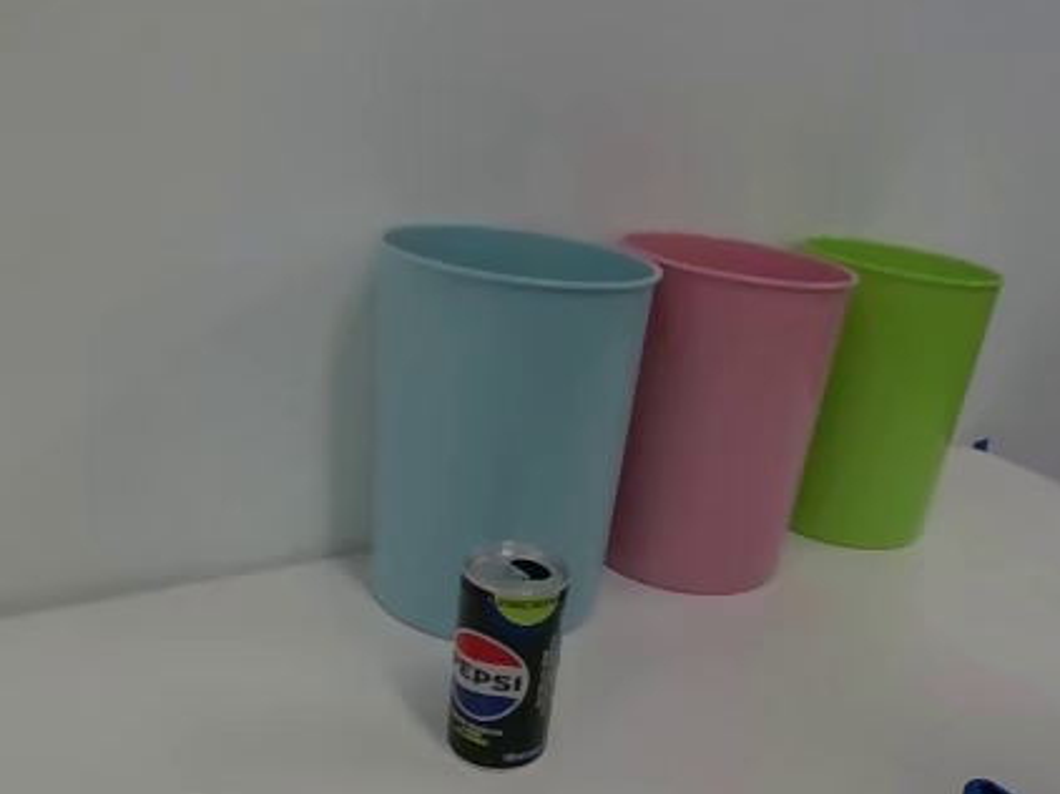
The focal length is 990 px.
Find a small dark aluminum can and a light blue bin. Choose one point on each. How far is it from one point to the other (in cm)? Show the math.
Small dark aluminum can: pixel (506, 657), depth ≈ 46.5 cm
Light blue bin: pixel (501, 423), depth ≈ 53.7 cm
Gap across the image ≈ 11.9 cm
Depth gap = 53.7 − 46.5 = 7.2 cm
Total distance = √(gap across the image² + depth gap²) = √(11.9² + 7.2²) = 13.9 cm
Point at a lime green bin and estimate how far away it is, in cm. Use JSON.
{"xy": [890, 388], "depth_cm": 73.6}
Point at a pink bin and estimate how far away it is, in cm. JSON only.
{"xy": [734, 408], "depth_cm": 63.6}
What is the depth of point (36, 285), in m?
0.510
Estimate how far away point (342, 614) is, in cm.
61.3
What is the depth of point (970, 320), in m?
0.730
